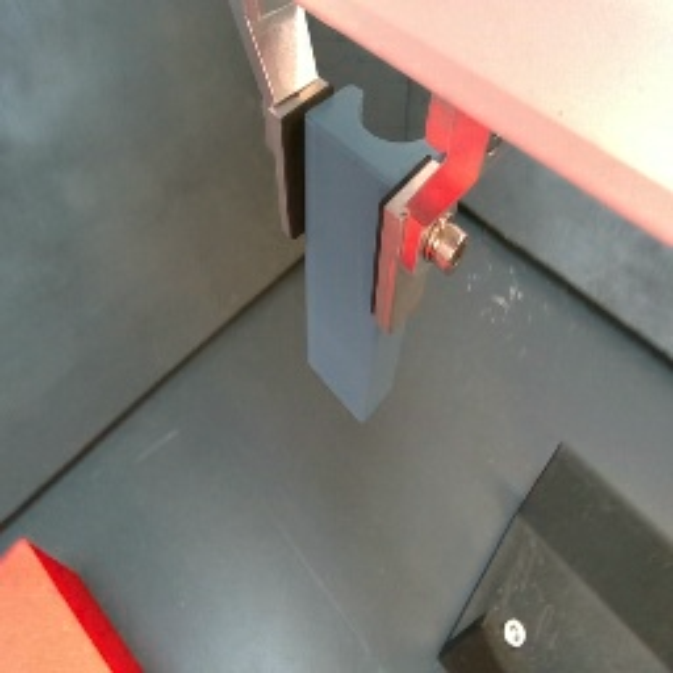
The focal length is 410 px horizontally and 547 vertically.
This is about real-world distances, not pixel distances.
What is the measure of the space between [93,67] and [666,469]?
40.3 cm

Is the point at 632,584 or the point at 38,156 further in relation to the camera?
the point at 38,156

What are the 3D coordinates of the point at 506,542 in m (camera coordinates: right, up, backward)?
(0.100, -0.088, -0.230)

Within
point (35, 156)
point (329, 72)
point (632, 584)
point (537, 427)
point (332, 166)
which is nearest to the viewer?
point (332, 166)

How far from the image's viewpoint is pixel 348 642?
0.702ft

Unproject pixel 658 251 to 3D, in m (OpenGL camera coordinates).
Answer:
(0.232, 0.045, -0.286)

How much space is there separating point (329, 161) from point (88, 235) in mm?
192

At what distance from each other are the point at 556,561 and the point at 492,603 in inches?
1.65

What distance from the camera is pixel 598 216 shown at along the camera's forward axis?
304 millimetres

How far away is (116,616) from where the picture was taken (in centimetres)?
21.9

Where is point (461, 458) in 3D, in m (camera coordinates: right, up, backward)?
(0.084, -0.058, -0.260)

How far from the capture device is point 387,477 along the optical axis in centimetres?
25.5

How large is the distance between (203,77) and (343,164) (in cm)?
20.5

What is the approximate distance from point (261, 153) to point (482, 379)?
7.99 inches

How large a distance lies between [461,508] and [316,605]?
9.5 cm

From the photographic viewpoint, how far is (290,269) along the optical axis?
1.090 feet

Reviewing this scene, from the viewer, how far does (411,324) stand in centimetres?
30.8

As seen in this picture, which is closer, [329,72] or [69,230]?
[69,230]

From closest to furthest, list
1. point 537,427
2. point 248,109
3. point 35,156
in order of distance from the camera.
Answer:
point 35,156 → point 537,427 → point 248,109

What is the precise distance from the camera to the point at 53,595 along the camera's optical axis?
0.178 m

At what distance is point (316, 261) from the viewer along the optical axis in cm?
15.9

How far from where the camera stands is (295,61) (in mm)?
126

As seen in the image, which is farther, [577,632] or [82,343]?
[82,343]
